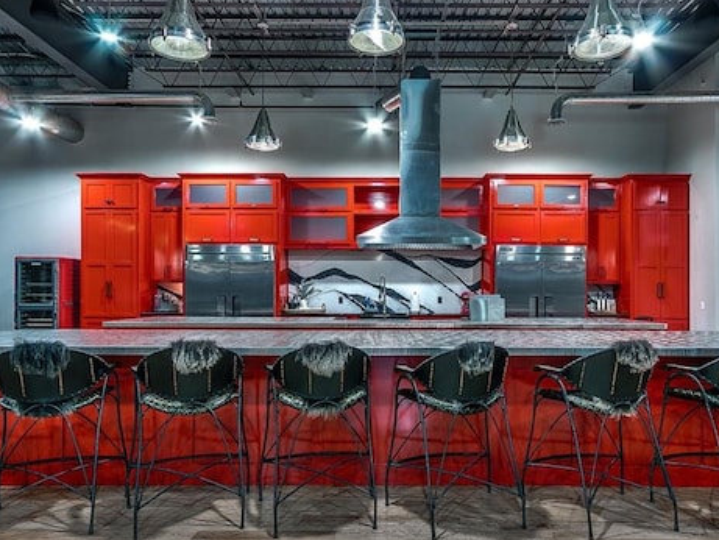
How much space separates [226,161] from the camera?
7.90 metres

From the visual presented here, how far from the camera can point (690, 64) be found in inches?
220

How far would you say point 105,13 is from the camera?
6067 mm

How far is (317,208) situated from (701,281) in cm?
491

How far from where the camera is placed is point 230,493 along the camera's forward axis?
10.7ft

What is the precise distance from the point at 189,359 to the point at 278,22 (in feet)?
15.0

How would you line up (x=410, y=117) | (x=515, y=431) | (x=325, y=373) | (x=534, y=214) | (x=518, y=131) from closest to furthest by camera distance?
(x=325, y=373), (x=515, y=431), (x=410, y=117), (x=518, y=131), (x=534, y=214)

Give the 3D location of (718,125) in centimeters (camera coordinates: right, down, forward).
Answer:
(418, -168, 619)

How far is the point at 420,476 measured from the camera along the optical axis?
3270 mm

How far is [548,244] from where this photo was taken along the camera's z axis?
6.95 metres

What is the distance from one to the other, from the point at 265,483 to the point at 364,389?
96 cm

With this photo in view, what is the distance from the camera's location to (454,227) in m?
4.76

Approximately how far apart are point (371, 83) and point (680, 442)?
6.04 metres

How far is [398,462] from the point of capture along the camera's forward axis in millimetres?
3241

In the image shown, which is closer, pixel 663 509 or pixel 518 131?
pixel 663 509

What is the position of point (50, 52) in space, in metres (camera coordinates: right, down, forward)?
(-2.95, -2.09, 5.70)

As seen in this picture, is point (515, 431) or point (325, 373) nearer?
point (325, 373)

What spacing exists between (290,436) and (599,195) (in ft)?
19.7

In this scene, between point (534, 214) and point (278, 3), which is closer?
point (278, 3)

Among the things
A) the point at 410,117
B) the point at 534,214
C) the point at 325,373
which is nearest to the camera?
the point at 325,373

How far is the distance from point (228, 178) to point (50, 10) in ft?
8.17

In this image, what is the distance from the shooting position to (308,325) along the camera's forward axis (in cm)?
508

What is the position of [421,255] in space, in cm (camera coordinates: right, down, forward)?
(87, -20, 770)
